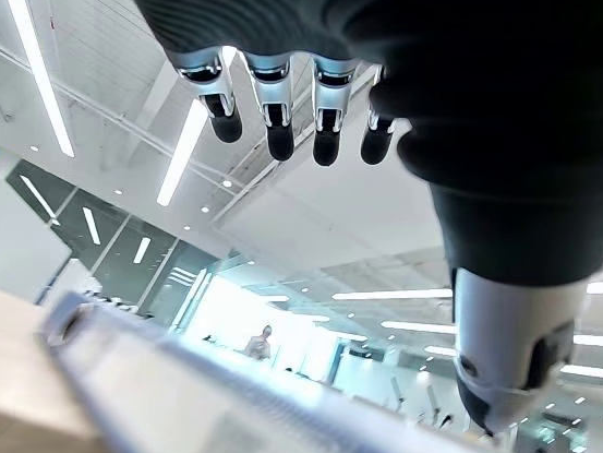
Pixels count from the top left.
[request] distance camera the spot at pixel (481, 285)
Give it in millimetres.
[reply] 76mm
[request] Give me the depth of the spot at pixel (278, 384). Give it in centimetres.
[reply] 11.2cm
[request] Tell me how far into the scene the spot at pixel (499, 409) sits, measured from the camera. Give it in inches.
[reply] 4.4in
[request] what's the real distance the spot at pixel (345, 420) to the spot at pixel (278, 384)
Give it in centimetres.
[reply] 2.8cm
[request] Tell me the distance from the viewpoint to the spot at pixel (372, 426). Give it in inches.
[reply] 3.6in
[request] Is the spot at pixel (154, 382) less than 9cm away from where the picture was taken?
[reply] no
